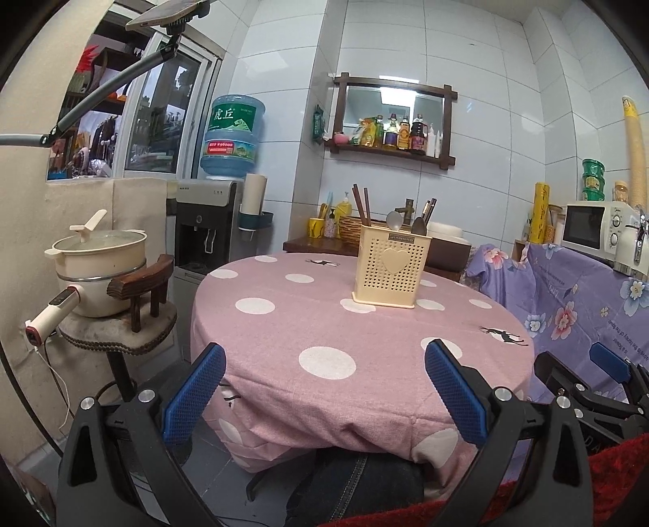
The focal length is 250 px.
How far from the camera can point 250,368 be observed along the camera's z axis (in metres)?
0.257

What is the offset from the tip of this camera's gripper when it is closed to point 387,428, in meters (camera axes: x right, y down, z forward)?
(0.061, 0.119, 0.074)

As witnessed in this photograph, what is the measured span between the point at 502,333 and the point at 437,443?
1.085 ft

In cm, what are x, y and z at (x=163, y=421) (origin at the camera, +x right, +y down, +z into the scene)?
(-5.3, 4.9, 5.7)

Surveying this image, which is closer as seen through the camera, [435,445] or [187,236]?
[435,445]

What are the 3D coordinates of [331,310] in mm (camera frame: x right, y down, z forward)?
(11, 70, 449)

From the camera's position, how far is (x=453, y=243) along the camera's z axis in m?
0.893

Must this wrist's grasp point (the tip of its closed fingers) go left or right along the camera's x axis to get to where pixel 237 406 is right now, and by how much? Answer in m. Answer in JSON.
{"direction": "left", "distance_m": 0.108}

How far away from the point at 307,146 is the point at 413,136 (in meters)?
0.590

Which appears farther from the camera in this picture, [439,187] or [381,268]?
[439,187]

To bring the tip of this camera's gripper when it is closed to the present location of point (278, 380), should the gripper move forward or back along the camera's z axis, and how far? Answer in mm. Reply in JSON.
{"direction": "forward", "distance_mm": 114}

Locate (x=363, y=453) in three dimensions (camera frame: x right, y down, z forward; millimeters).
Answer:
(46, 218, 238)

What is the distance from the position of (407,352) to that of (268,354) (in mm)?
193

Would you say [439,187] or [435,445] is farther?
[439,187]

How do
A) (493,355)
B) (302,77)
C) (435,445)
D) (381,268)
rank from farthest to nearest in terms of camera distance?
(302,77)
(381,268)
(493,355)
(435,445)

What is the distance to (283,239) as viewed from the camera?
1182 millimetres

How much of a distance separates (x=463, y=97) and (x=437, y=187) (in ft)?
2.217

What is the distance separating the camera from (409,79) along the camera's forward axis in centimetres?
116.3

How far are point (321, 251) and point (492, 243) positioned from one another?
3.508 ft

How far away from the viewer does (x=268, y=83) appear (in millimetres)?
1010

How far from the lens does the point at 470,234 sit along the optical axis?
51.45 inches

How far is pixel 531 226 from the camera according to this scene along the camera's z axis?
3.416 ft

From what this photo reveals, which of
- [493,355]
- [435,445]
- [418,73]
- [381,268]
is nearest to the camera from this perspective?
[435,445]

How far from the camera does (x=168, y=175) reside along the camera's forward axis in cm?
94.3

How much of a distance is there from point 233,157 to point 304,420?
1.020 meters

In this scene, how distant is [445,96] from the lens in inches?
43.53

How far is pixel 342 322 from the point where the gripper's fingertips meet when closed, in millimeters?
282
